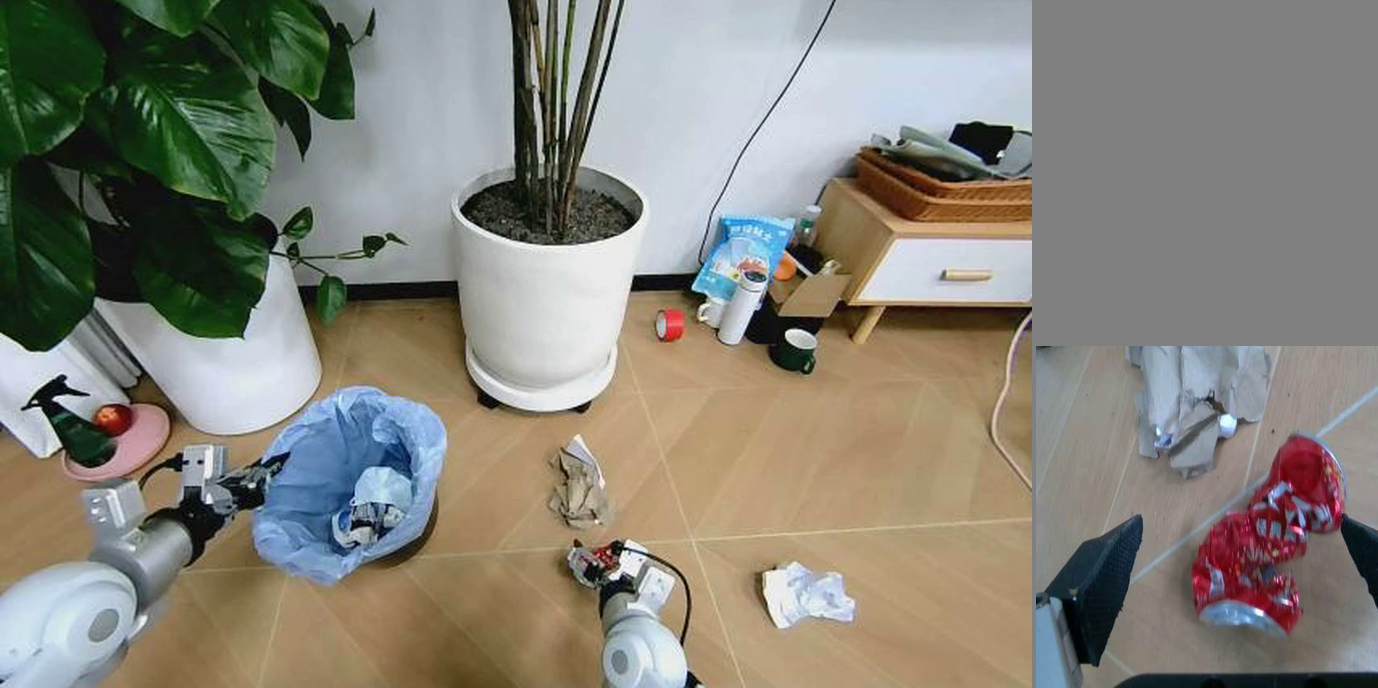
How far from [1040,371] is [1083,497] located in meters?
0.26

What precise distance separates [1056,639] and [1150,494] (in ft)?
0.62

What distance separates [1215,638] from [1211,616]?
38mm

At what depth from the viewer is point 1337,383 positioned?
19.1 centimetres

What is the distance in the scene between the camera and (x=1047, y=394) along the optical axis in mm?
386

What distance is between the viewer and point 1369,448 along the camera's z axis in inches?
6.65

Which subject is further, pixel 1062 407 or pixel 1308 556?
pixel 1062 407

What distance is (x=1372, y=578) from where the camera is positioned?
0.09 m

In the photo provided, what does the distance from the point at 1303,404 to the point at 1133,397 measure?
0.20 metres

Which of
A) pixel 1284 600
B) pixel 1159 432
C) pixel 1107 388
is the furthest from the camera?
pixel 1107 388

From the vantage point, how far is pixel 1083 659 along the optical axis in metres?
0.08

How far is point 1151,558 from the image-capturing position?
22.7cm

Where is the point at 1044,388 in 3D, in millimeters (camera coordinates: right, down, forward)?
(-272, -161, 394)

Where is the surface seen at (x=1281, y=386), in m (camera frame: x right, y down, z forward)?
(0.071, -0.092, 0.212)

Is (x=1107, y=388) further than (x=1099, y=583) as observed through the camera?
Yes

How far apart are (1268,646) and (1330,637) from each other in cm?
4.4

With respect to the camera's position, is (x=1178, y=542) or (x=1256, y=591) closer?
(x=1256, y=591)

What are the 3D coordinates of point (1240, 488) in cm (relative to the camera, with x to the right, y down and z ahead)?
(3.1, -1.9, 20.5)

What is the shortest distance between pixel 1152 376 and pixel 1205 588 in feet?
0.49

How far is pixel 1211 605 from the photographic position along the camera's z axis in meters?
0.15

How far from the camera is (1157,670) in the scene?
19.9 centimetres

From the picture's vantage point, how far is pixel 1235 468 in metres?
0.21

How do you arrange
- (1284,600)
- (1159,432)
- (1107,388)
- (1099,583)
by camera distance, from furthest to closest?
(1107,388)
(1159,432)
(1284,600)
(1099,583)
